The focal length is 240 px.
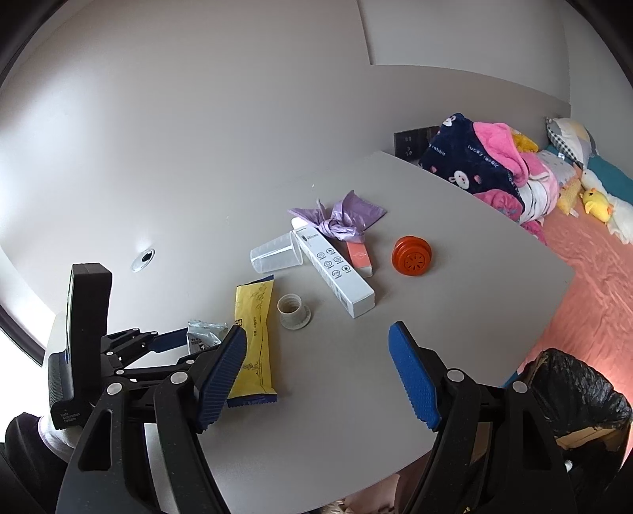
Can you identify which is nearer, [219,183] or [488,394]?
[488,394]

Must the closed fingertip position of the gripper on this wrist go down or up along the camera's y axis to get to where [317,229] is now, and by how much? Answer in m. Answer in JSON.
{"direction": "up", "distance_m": 0.084}

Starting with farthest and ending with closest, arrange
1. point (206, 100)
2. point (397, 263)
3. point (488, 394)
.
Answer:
1. point (206, 100)
2. point (397, 263)
3. point (488, 394)

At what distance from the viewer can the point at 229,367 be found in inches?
3.60

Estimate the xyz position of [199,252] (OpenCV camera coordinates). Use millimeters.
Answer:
(-195, -23, 373)

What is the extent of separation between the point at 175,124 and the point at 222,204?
7.64 inches

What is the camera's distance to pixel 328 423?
0.170m

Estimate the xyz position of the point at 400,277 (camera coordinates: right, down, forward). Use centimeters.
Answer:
(9.4, 1.2, 26.1)

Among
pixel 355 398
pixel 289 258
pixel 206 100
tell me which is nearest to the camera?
pixel 355 398

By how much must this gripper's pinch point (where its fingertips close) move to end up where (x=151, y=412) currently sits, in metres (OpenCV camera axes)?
(-0.061, 0.016, -0.069)

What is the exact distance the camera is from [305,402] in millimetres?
186

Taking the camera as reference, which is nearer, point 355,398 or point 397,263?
point 355,398

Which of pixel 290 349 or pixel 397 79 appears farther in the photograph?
pixel 397 79

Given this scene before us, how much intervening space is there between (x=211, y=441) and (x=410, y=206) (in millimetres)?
398

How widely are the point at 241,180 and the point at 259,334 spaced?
340 millimetres

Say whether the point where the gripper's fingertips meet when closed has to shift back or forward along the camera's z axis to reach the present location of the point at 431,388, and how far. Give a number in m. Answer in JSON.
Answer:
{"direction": "back", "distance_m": 0.061}

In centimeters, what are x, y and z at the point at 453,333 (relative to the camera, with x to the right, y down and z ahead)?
(13.1, 6.4, 20.1)

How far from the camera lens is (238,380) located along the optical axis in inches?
7.38

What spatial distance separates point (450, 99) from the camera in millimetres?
500

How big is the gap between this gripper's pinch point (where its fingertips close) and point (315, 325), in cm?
11.4

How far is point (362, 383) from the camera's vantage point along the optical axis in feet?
0.623

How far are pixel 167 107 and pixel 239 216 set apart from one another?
25.3 cm

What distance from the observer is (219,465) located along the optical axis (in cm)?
14.9

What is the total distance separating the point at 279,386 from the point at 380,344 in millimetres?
100

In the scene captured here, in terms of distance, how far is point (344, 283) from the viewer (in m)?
0.237

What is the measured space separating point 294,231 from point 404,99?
0.460 meters

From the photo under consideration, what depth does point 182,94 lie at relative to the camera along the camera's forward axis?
290 mm
